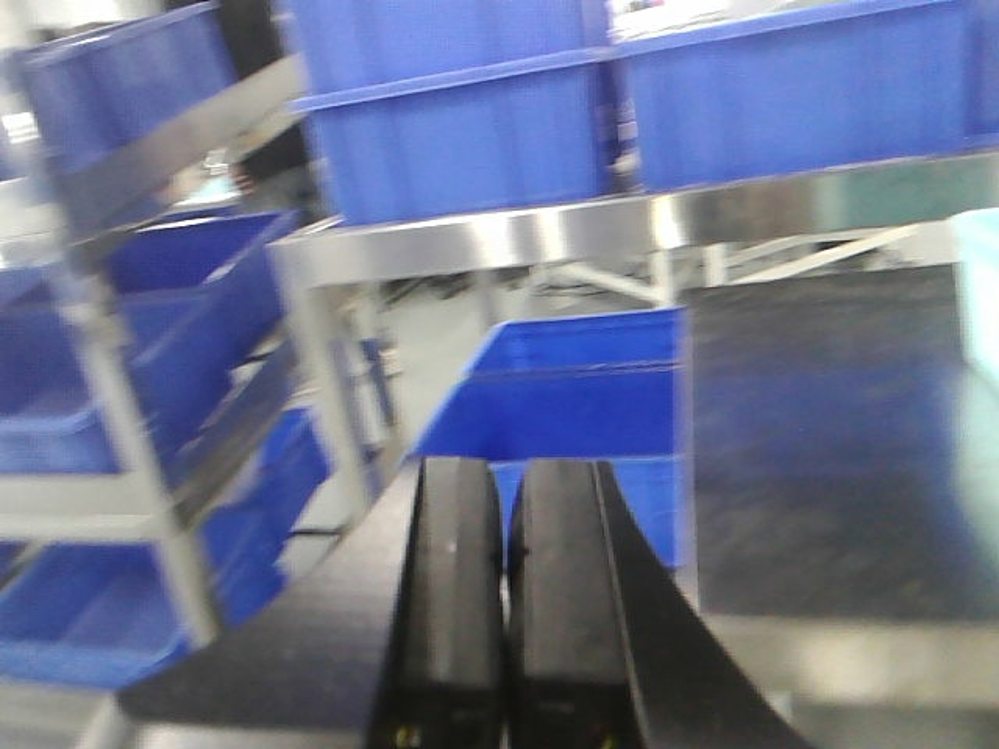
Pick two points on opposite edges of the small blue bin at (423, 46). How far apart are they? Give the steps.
Physical size ≈ 32.8 cm
Edge pixels: (292, 46), (587, 46)
Apparent size = 587 - 292 = 295 px
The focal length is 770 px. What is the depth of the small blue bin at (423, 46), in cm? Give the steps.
Distance = focal length × physical size / apparent size = 770 × 32.8 / 295 = 85.6 cm
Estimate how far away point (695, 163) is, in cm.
84.1
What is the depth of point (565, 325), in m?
1.637
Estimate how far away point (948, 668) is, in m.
0.350
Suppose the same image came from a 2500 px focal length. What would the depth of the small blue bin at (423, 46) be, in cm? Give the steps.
Distance = focal length × physical size / apparent size = 2500 × 32.8 / 295 = 278.0 cm
